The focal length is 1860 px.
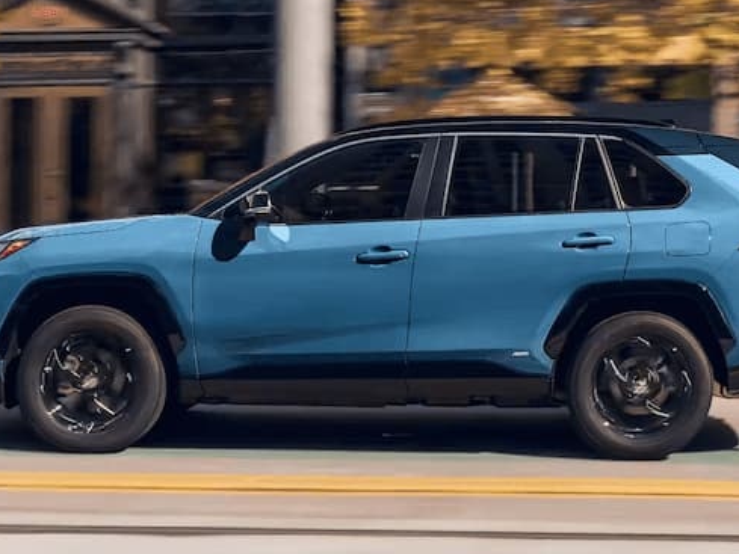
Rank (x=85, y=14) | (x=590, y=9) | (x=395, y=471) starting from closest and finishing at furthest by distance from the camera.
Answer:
1. (x=395, y=471)
2. (x=590, y=9)
3. (x=85, y=14)

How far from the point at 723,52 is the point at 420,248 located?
7271 mm

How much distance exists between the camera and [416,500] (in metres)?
7.86

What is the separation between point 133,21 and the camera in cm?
2229

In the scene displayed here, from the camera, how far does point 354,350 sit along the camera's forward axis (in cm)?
895

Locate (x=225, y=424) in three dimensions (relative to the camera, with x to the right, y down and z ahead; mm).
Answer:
(-799, 824, 10330)

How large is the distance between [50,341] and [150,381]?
0.53 m

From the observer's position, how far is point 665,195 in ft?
29.7

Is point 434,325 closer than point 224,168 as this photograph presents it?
Yes

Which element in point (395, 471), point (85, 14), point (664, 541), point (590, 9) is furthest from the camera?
point (85, 14)

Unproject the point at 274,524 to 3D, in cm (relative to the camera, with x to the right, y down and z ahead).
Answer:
(-37, 97, 726)

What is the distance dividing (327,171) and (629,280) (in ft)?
5.09

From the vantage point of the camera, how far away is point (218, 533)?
23.1 ft

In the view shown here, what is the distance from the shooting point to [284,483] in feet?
27.1

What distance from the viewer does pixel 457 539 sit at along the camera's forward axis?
275 inches

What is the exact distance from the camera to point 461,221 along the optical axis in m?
9.03

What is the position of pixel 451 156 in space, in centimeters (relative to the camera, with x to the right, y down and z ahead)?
(40, -59, 915)

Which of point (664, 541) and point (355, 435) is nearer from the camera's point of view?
point (664, 541)

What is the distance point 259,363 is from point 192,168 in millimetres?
13863

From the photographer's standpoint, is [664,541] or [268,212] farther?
[268,212]

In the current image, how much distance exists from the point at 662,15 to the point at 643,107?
6.16 meters

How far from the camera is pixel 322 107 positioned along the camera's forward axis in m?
18.9

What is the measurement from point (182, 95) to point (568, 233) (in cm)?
1426
